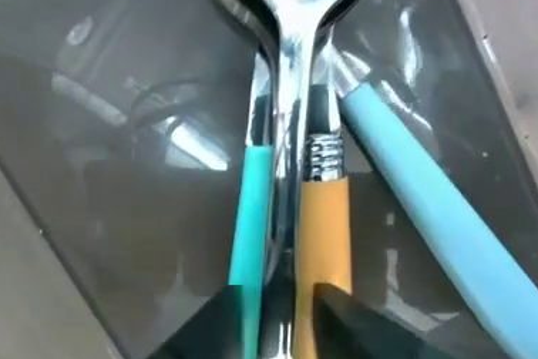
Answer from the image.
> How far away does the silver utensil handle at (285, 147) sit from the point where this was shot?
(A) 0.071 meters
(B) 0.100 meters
(B)
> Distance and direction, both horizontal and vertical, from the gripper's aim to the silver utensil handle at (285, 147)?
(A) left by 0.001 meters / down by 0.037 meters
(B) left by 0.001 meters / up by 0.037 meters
(B)
